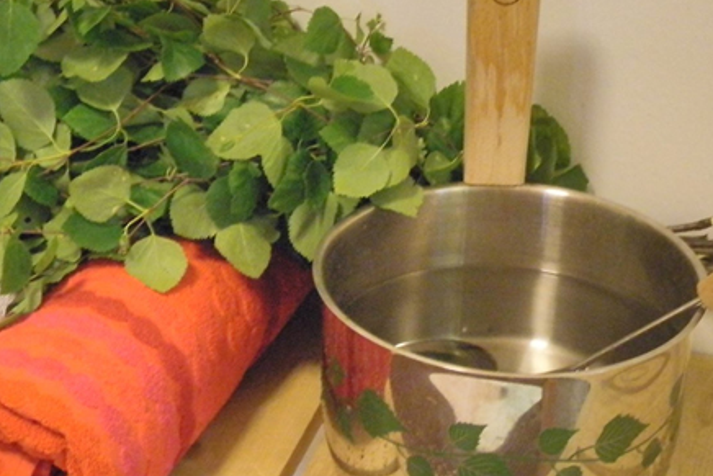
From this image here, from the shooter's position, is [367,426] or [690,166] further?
[690,166]

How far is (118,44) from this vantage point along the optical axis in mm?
618

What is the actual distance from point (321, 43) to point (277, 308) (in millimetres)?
154

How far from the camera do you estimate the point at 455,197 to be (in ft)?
2.10

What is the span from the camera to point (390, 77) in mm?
605

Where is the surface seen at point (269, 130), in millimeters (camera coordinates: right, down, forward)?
(-45, -56, 595)

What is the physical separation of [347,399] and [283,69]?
20 centimetres

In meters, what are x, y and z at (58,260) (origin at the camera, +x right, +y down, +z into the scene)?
(-0.16, 0.01, 0.61)

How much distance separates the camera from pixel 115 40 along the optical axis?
0.62 meters

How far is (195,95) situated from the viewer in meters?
0.63

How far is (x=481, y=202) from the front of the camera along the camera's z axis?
25.3 inches

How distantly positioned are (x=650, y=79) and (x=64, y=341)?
1.17 ft

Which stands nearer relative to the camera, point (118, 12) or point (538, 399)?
point (538, 399)

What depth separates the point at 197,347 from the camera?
59 centimetres

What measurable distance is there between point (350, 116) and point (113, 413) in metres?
0.20

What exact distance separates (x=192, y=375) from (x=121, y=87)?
0.16m

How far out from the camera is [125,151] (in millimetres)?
624

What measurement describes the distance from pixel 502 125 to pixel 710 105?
13 centimetres

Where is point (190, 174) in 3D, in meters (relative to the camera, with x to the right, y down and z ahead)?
(-0.09, -0.03, 0.61)

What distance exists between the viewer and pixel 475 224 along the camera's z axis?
0.65m
